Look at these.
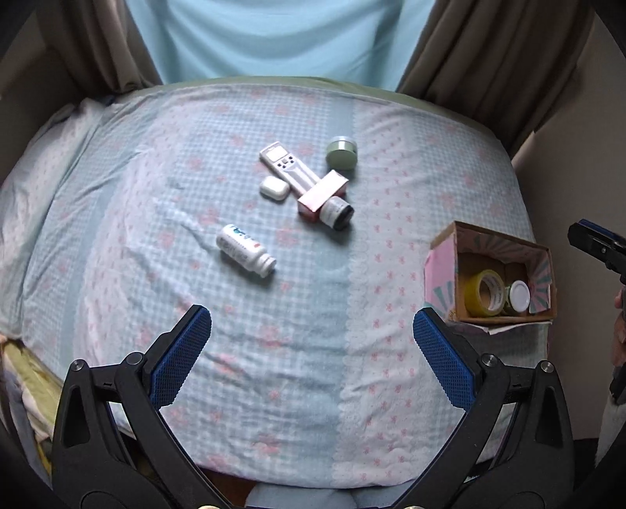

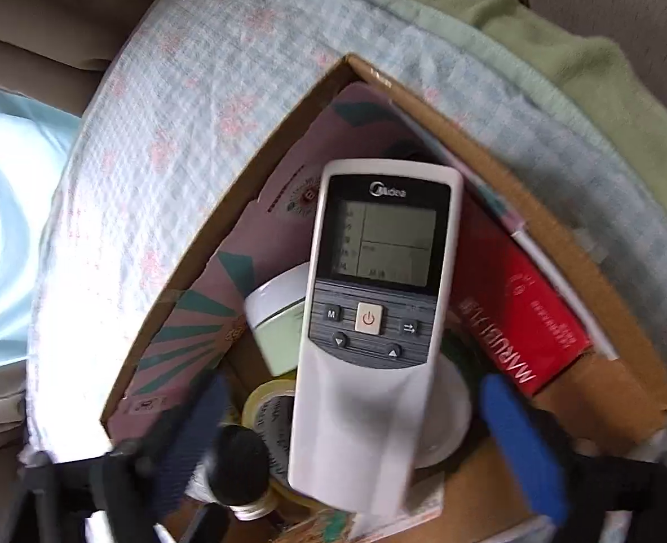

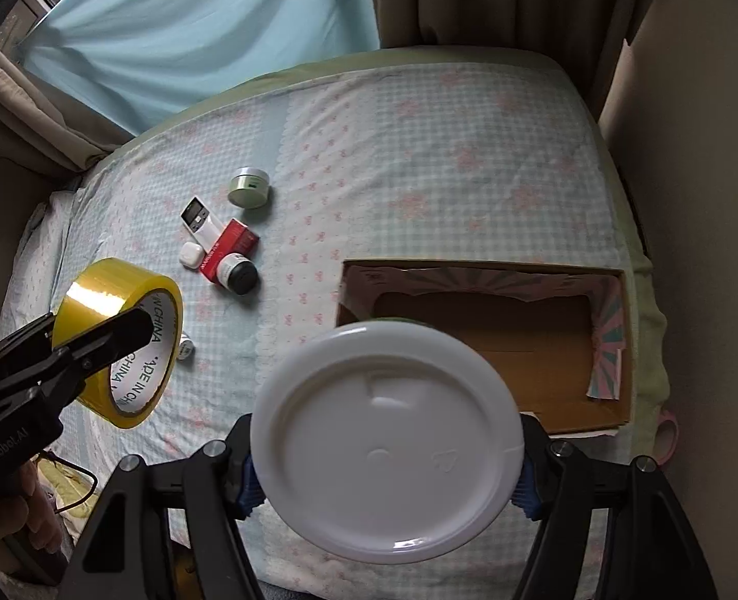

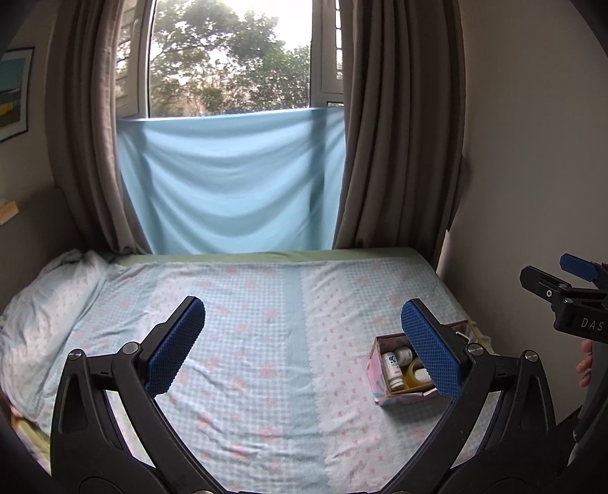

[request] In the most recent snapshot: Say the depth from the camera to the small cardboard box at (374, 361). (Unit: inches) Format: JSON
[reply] {"result_in": 20.5}
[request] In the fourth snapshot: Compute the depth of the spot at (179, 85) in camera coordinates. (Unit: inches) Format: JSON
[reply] {"result_in": 34.6}
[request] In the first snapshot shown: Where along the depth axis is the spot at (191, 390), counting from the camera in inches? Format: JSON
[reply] {"result_in": 12.4}
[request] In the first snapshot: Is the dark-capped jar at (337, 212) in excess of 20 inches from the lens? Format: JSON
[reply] {"result": false}
